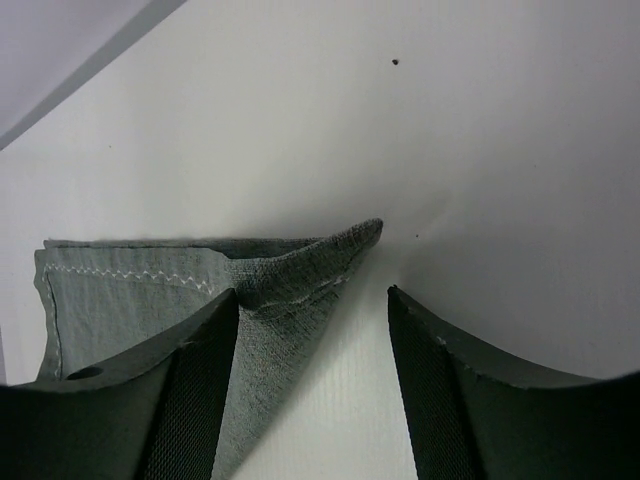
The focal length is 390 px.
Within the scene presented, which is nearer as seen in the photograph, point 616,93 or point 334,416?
point 616,93

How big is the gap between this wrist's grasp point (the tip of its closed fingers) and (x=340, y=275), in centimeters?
1.5

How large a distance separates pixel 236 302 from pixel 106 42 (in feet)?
0.923

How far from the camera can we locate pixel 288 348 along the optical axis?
0.181m

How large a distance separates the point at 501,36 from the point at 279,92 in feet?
0.334

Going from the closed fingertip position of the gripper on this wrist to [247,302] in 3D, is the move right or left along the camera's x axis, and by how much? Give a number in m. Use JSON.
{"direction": "left", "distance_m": 0.027}

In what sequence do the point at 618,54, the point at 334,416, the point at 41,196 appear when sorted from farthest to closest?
the point at 41,196 → the point at 334,416 → the point at 618,54

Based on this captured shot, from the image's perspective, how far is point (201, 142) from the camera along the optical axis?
23.5 centimetres

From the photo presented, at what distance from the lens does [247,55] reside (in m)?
0.203

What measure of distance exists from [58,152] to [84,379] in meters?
0.433

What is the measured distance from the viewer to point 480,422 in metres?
0.066

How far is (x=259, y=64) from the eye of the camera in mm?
197

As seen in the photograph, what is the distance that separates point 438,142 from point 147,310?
25.0 cm

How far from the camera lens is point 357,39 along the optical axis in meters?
0.158

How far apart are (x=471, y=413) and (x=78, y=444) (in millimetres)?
63

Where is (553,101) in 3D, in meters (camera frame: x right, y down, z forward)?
(0.071, -0.042, 0.116)

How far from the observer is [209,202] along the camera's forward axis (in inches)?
9.21

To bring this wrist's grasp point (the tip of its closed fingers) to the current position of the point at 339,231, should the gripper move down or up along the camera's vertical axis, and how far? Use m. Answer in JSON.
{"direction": "up", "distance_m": 0.025}

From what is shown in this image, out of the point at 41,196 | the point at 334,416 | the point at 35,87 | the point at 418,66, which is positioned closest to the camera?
the point at 418,66

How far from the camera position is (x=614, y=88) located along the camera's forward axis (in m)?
0.107

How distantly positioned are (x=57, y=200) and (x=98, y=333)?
0.162 meters

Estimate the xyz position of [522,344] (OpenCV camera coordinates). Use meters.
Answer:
(0.067, 0.034, 0.127)

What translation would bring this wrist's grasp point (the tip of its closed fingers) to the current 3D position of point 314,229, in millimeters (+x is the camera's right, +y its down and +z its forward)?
(0, -26, 33)

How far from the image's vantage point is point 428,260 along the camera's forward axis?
0.479 ft

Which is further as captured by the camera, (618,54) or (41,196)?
(41,196)

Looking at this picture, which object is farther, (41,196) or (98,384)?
(41,196)

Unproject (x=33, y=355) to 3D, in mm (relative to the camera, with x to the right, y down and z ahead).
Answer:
(-409, 165, 555)
